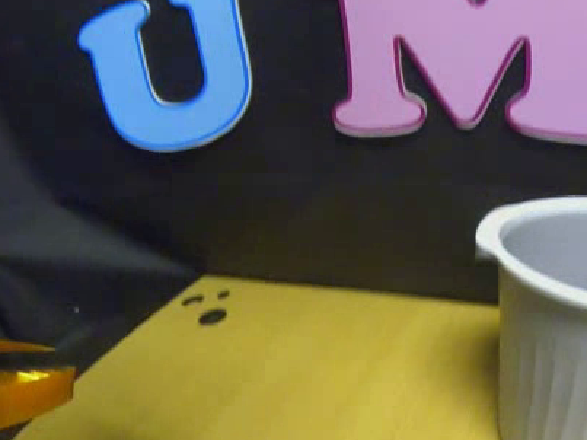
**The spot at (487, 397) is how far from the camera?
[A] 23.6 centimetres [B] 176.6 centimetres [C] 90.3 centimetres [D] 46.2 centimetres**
[D]

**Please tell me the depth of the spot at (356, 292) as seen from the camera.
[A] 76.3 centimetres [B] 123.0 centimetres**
[A]

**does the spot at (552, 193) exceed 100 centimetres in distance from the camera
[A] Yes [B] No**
[B]

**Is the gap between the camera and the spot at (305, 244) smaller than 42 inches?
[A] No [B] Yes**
[B]

